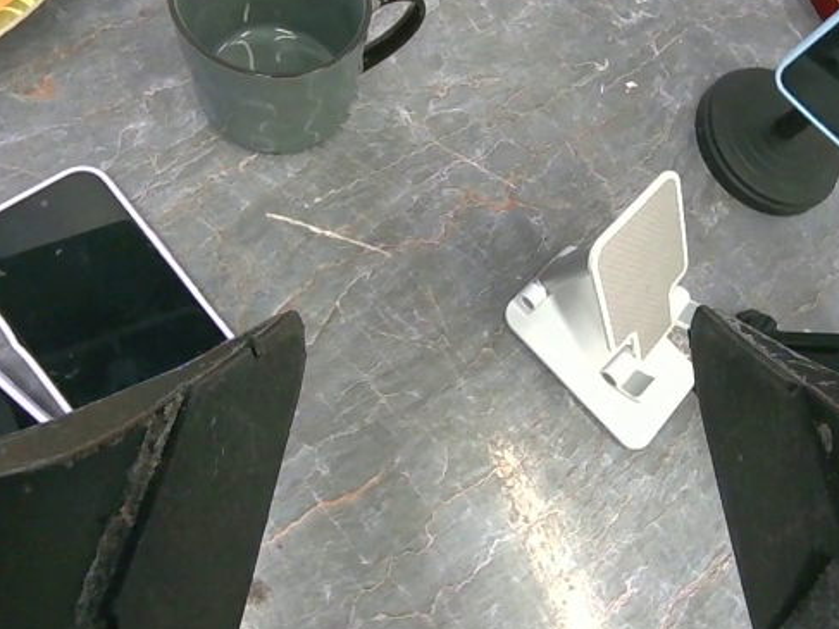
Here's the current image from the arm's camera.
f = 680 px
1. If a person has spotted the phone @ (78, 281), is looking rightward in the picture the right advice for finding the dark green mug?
yes
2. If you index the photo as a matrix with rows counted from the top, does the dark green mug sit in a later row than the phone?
no
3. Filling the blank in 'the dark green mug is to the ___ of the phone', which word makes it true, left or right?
right
